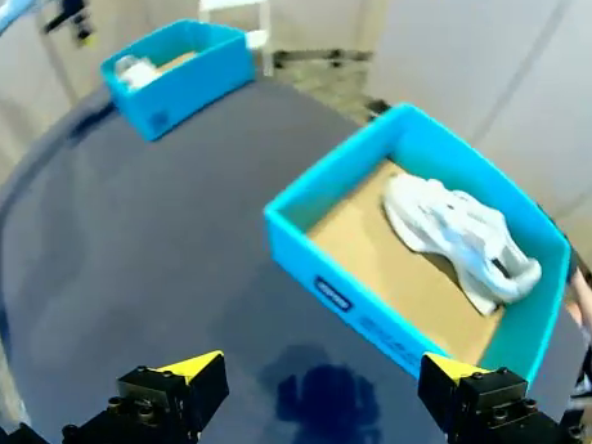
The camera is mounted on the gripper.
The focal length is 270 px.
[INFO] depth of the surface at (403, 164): 47.6 cm
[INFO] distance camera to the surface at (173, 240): 42.3 cm
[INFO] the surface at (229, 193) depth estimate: 46.5 cm
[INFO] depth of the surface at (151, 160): 51.3 cm
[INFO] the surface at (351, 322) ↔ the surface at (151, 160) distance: 50.2 cm
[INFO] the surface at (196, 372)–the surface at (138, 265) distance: 39.0 cm
